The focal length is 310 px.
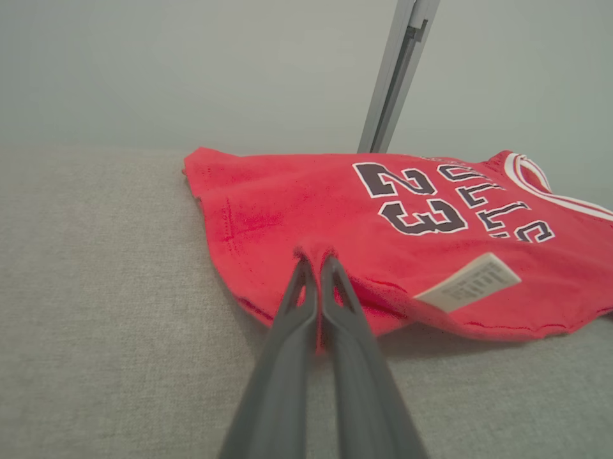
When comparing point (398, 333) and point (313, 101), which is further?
point (313, 101)

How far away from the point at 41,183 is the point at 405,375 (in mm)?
291

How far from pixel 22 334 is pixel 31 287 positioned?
30mm

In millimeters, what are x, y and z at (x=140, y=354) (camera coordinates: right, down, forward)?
(-78, 59, 147)

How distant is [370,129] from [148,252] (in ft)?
1.798

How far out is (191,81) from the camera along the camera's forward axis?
21.39 inches

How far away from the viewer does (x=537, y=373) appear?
0.528 feet

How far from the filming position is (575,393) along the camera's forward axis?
154 millimetres

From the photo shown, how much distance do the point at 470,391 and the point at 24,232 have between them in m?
0.278

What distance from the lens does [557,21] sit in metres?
0.552

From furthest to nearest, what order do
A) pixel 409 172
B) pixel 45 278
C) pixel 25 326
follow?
pixel 409 172 > pixel 45 278 > pixel 25 326

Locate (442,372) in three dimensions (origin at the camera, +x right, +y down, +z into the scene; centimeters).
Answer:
(7.1, 7.5, 15.4)

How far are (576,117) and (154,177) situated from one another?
89.1 centimetres

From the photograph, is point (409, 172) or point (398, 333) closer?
point (398, 333)

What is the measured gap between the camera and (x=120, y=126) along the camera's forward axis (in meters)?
0.571

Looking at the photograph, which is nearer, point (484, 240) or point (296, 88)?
point (484, 240)

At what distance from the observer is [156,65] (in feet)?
1.709

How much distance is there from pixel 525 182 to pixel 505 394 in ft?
0.727

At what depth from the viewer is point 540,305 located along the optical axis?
19.6 centimetres

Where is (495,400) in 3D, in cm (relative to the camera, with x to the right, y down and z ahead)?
(9.6, 8.7, 14.6)

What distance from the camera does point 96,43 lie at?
1.612ft

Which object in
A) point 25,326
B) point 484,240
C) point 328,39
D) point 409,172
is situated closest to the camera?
point 25,326

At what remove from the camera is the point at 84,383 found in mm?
134
